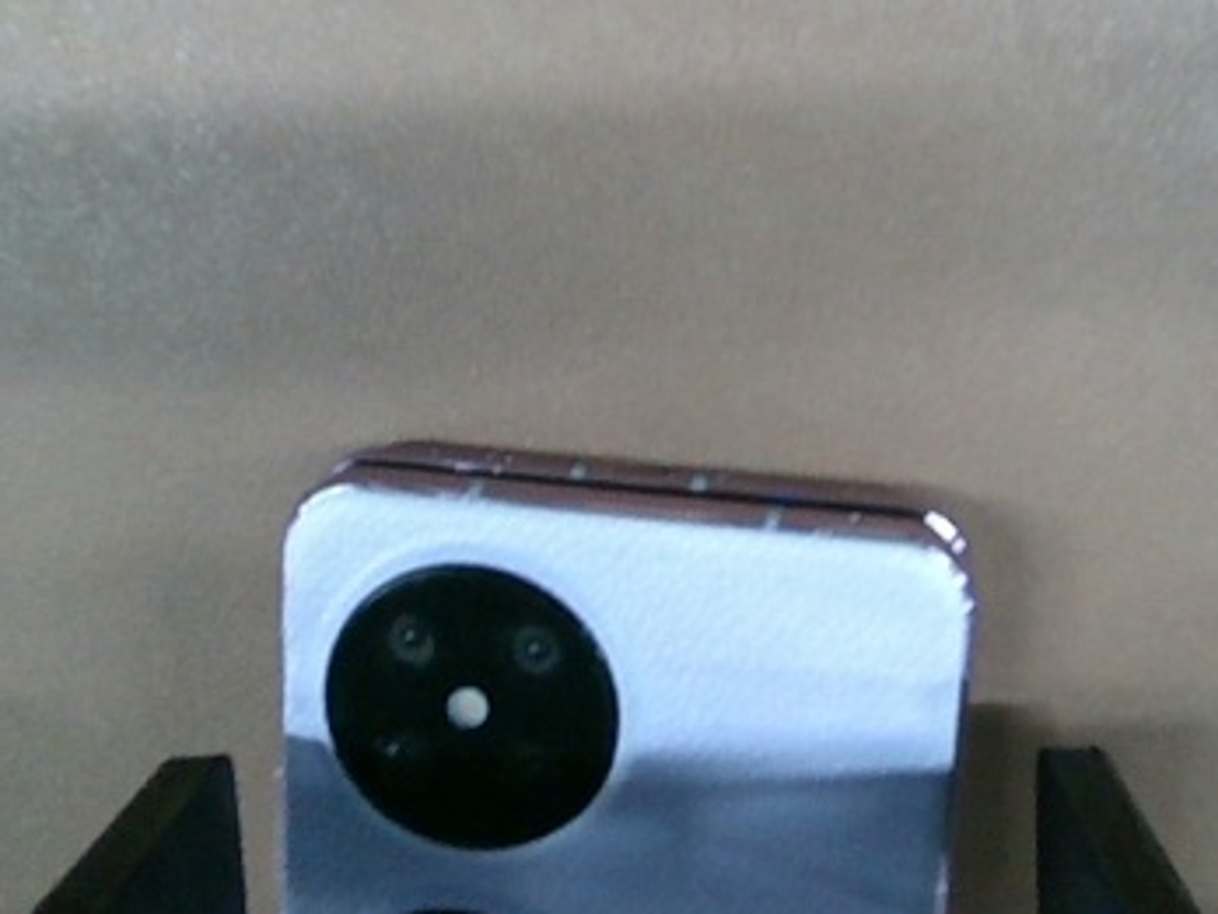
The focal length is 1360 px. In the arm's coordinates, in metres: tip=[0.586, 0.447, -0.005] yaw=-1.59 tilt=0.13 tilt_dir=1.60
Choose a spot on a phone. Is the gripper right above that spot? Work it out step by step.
Phone: at (628, 782)
Going straight down, the gripper lands at: (640, 775)
Offset right in the image ≈ 0.004 m
Offset up in the image ≈ 0.011 m
Image right, in the arm's axes = (cos(yaw), sin(yaw)) = (cos(-1.59), sin(-1.59)) = (-0.019, -1.000)
Image up, in the arm's axes = (-sin(yaw), cos(yaw)) = (1.000, -0.019)
Move = offset right × image right + offset up × image up = 0.004 × (-0.019, -1.000) + 0.011 × (1.000, -0.019) = (0.011, -0.004) m
Goal = tip + move = (0.586, 0.447) + (0.011, -0.004) = (0.597, 0.443) m
Distance to move = √(0.011² + (-0.004)²) = 0.012 m
Lined up (within 0.02 m)? 0.012 < 0.02, so yes
